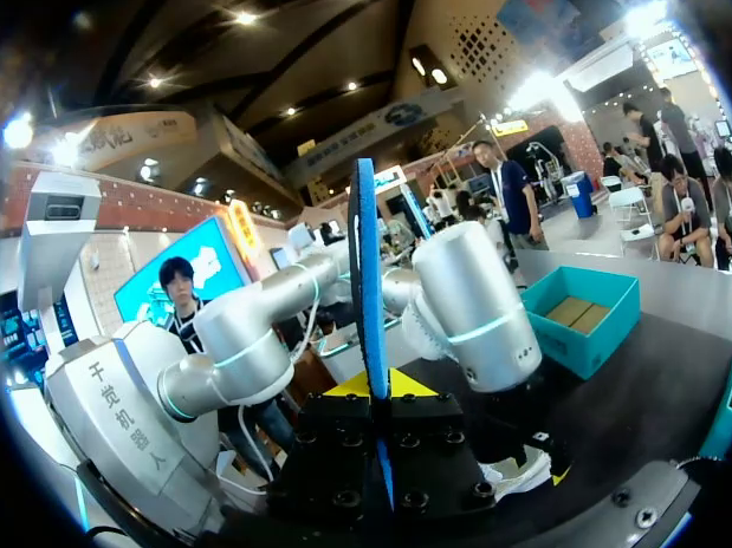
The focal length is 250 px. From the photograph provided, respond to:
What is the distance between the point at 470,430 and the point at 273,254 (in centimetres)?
562.0

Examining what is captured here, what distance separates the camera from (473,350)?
24.1cm

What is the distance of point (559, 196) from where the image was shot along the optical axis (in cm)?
473.4

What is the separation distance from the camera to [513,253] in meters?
2.30

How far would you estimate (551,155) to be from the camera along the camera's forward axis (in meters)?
4.45

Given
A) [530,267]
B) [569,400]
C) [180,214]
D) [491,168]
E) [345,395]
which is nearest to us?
[345,395]

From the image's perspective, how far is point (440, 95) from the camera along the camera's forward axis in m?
5.18

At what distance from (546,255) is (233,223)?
16.815 ft

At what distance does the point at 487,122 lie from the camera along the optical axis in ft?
16.08

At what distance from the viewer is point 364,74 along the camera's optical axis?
484.6cm

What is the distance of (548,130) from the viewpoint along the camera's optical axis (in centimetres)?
421.9

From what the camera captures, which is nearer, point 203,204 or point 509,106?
point 203,204

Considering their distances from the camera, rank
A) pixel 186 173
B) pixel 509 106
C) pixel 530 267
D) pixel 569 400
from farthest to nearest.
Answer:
pixel 509 106 → pixel 186 173 → pixel 530 267 → pixel 569 400

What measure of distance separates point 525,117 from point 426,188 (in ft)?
11.33

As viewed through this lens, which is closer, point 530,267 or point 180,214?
point 530,267

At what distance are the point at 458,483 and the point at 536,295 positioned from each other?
894 millimetres

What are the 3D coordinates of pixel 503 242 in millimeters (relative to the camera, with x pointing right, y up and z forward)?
(1471, 346, 2380)

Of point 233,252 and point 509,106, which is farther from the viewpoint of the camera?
point 509,106

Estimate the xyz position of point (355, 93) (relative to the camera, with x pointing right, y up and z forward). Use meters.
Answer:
(-0.369, 4.879, 5.453)

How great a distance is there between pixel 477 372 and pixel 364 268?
0.739 feet

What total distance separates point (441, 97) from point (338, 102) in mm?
2755

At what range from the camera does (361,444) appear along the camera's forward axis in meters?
0.07

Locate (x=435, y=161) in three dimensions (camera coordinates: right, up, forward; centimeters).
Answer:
(188.1, 312.9, 617.4)
